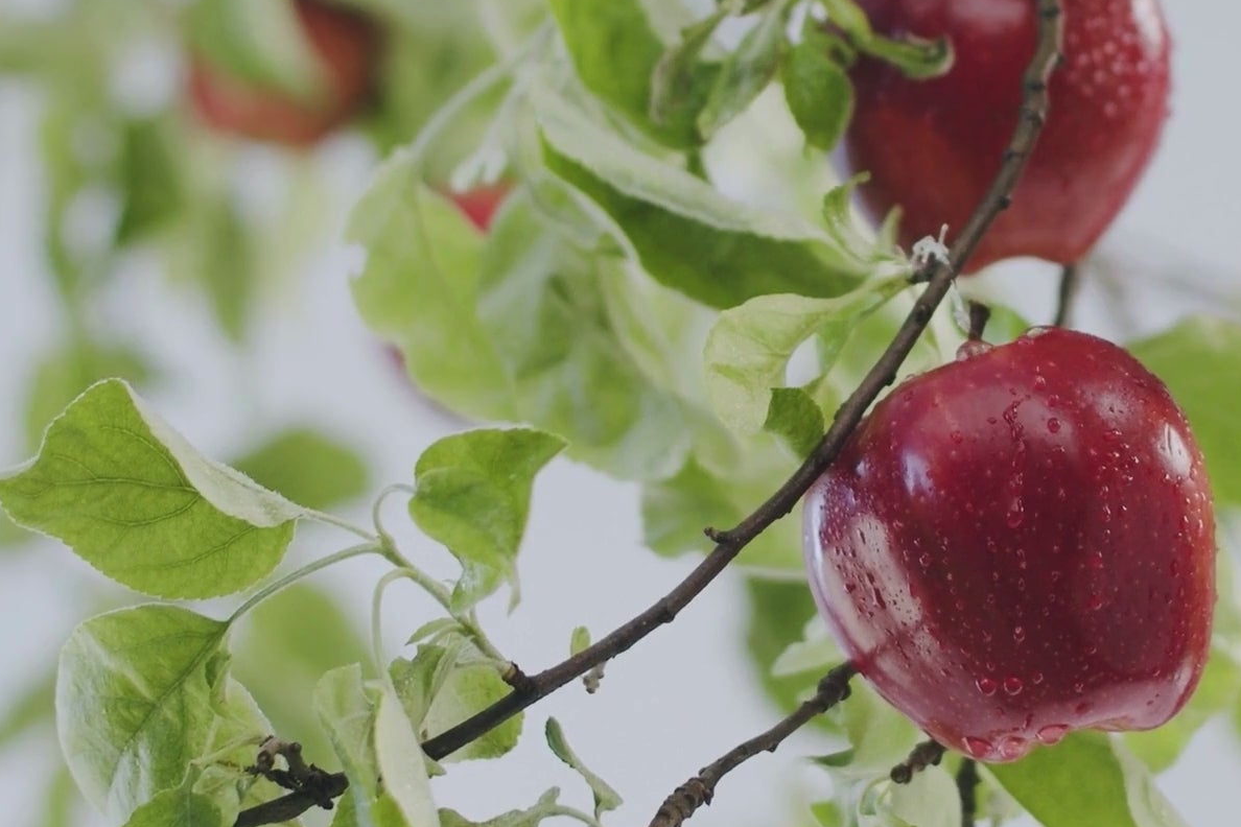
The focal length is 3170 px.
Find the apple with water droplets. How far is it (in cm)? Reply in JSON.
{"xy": [1023, 545], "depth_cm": 55.7}
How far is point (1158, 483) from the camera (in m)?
0.56
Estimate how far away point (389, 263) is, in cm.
72.2
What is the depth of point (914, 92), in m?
0.67
